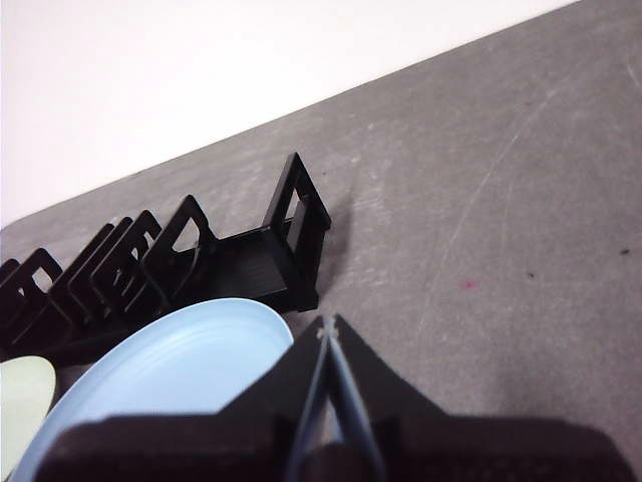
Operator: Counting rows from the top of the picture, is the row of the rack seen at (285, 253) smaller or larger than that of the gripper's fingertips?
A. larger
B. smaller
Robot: B
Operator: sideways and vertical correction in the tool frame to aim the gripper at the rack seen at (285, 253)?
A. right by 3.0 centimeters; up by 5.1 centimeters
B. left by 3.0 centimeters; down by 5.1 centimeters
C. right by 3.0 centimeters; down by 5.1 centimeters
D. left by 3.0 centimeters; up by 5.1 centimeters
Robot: B
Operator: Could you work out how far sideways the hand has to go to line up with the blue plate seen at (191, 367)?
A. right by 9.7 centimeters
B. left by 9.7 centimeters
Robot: B
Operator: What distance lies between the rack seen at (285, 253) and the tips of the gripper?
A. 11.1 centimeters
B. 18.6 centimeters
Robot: B
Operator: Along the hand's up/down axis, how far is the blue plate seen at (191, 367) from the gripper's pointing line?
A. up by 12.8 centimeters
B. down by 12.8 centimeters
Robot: B
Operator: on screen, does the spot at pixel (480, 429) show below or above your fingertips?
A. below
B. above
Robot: A
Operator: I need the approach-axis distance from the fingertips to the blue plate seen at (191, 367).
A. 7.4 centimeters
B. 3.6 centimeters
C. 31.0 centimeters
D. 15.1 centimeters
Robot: D
